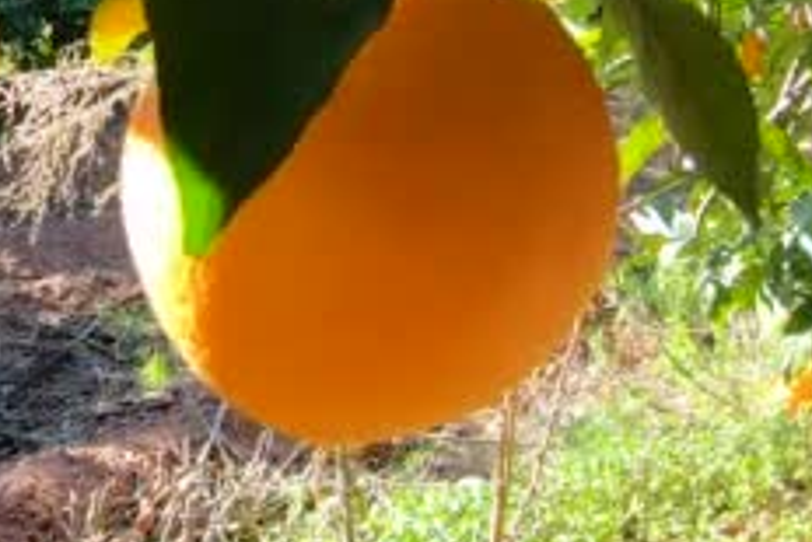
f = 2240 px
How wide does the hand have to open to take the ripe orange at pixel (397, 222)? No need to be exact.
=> approximately 8cm
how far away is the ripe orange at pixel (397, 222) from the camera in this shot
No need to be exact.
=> approximately 38cm
